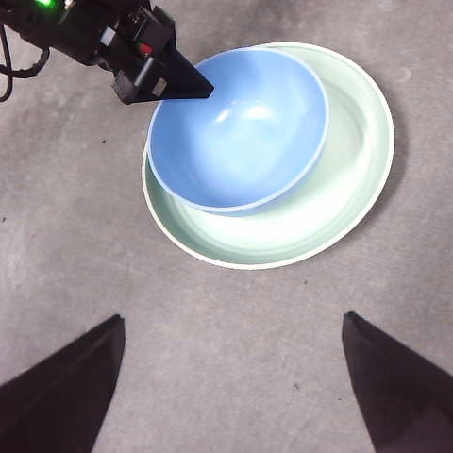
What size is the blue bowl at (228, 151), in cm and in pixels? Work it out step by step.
Actual size: about 13.4 cm
Edges: (176, 197), (305, 65)
Size in pixels = sqrt((305 - 176)^2 + (197 - 65)^2) = 185 px
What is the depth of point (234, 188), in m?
0.344
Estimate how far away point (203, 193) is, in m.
0.337
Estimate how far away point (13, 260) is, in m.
0.390
